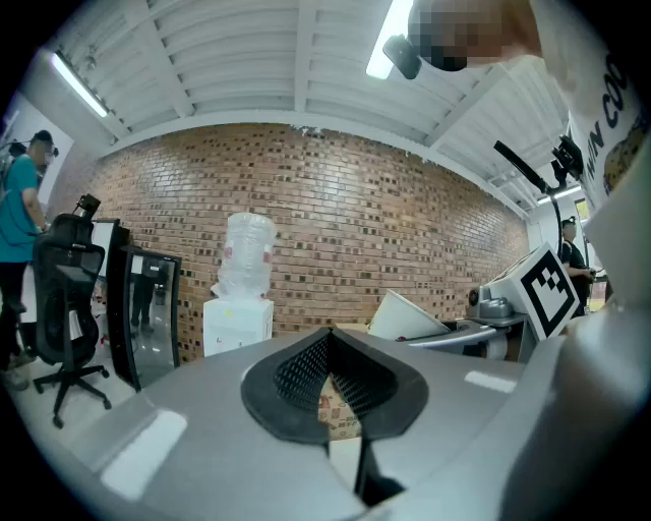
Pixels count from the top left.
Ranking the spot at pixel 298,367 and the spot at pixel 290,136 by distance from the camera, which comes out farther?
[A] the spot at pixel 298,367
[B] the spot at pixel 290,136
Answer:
[B]
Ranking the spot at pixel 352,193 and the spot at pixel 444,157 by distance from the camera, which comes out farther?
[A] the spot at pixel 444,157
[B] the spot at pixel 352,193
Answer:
[A]
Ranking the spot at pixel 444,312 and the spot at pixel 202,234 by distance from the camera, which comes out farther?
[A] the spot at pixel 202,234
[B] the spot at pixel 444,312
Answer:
[B]
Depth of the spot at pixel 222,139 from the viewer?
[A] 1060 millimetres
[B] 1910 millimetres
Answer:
[A]
